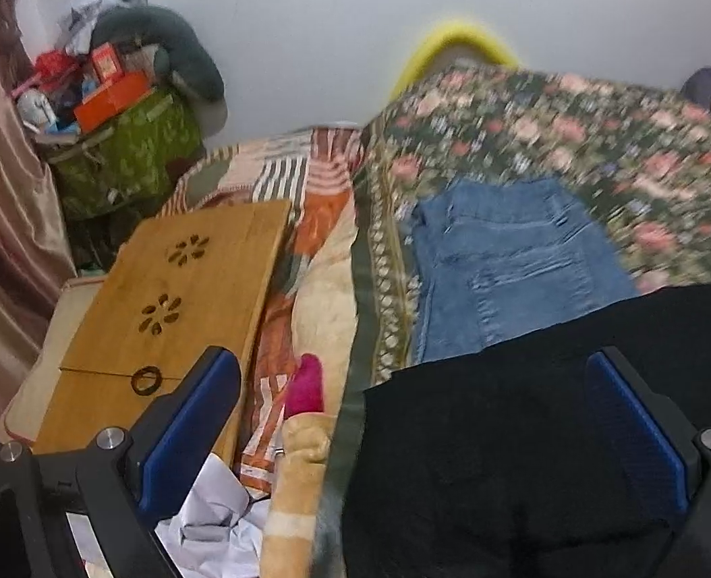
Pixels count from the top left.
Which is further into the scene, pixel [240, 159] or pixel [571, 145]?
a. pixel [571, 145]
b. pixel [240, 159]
b
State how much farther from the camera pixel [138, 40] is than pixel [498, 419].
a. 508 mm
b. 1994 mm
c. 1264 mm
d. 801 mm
d
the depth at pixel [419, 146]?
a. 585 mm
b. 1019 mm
a
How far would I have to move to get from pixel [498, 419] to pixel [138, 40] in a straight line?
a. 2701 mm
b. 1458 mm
b
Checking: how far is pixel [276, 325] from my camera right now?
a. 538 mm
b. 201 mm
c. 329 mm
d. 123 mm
a
